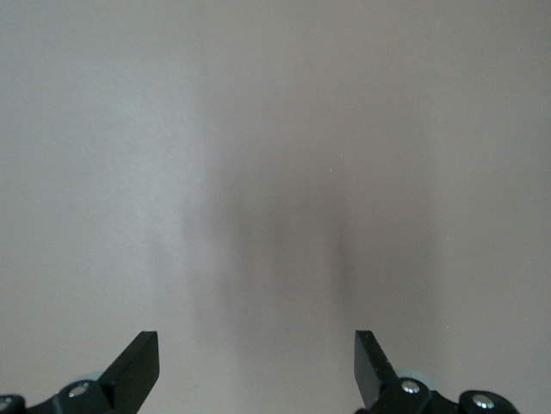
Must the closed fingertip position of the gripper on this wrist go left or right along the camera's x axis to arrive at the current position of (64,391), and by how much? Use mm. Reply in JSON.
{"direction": "left", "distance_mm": 57}

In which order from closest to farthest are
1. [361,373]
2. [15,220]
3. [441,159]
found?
[361,373] < [15,220] < [441,159]

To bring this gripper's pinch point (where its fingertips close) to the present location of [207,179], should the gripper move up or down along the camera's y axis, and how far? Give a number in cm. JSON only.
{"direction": "up", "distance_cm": 9.1}

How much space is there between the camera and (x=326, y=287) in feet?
1.12

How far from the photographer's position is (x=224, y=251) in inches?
12.68

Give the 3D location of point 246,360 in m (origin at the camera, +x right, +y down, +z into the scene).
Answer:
(-0.031, 0.149, 0.331)

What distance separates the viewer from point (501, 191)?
376mm

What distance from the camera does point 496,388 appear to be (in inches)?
15.18

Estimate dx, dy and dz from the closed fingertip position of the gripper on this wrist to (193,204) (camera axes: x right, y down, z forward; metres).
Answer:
(-0.070, -0.068, 0.151)

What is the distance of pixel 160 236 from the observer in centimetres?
31.1

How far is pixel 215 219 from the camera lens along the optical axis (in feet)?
1.05

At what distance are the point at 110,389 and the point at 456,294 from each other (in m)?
0.37

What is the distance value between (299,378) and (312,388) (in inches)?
0.74

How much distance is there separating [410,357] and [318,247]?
0.538 ft

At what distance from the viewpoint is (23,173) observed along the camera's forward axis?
287 millimetres

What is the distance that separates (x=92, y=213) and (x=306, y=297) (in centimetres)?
21.8

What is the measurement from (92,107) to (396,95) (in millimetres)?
296

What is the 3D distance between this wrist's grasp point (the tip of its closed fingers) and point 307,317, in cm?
18.7

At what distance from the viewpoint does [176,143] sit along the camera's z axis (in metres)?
0.31

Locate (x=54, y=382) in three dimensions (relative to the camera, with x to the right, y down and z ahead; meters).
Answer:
(-0.202, 0.155, 0.299)

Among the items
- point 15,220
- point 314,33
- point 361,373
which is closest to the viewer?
point 361,373

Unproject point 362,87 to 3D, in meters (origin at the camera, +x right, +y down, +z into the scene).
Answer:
(0.086, -0.126, 0.340)

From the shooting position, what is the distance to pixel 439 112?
358mm

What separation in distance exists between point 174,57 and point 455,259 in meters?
0.36

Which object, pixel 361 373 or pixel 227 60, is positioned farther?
pixel 227 60

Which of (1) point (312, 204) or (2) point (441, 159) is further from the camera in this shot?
(2) point (441, 159)
